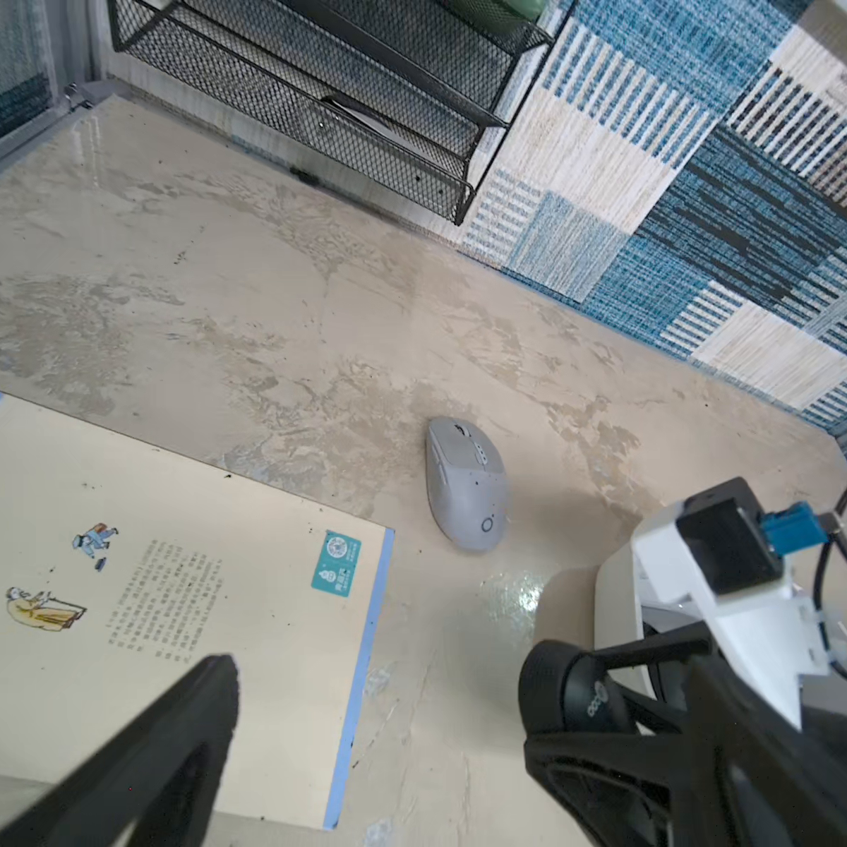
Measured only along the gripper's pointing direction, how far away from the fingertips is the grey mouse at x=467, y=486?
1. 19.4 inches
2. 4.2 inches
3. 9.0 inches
3
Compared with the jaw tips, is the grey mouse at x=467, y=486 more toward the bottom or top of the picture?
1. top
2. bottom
1
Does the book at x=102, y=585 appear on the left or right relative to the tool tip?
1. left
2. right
1
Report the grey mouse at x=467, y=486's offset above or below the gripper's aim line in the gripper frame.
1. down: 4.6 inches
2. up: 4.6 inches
1
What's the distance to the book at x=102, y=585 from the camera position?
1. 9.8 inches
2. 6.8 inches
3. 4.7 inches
1
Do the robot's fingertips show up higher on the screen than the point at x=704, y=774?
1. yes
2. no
1
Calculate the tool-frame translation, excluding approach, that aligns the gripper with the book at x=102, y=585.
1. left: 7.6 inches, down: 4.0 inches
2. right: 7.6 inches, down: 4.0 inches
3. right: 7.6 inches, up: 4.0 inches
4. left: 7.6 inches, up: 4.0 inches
1
